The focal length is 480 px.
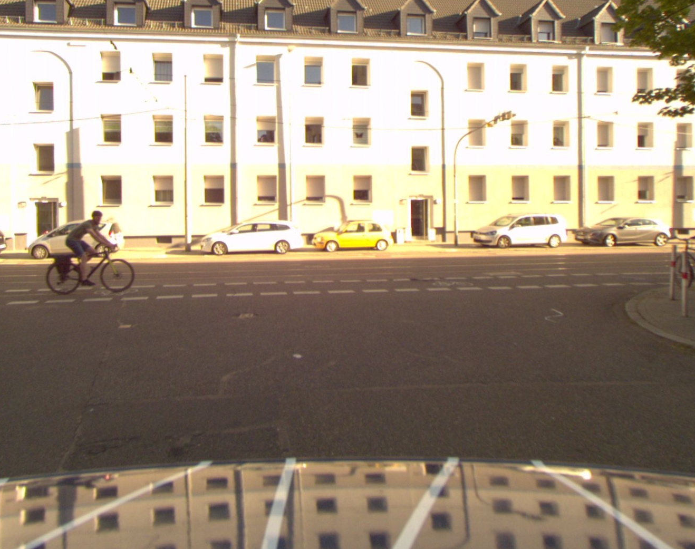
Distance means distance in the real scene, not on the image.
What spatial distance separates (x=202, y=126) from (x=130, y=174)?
14.2 feet

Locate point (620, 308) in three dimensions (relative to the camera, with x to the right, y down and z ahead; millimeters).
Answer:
(4872, 559, 9519)

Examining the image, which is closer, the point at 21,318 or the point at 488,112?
the point at 21,318

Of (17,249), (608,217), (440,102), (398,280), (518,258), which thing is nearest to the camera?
(398,280)

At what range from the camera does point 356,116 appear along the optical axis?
24.7 m

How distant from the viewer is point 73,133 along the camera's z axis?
2145 cm

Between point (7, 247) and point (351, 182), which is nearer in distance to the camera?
point (7, 247)

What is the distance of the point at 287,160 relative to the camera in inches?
935

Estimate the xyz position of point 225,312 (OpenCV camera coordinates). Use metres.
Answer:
(-2.16, 0.65, 8.33)

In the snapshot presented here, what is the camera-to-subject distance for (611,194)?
29.2 metres

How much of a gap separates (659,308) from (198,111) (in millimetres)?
20546

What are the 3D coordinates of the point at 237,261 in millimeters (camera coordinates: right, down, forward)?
(-4316, -527, 18202)

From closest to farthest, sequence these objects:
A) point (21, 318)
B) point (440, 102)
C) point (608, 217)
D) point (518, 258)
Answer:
point (21, 318), point (518, 258), point (440, 102), point (608, 217)

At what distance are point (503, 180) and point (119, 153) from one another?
2035 centimetres

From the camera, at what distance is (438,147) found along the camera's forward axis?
2605 centimetres

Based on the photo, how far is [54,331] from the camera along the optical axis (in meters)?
6.96

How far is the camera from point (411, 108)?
25.4 metres

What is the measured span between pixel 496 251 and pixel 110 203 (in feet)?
61.9

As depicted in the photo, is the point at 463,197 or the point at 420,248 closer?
the point at 420,248

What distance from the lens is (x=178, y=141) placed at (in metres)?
22.7

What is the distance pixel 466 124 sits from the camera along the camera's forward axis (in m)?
26.2

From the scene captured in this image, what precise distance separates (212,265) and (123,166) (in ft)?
32.0

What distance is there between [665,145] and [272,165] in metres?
22.7
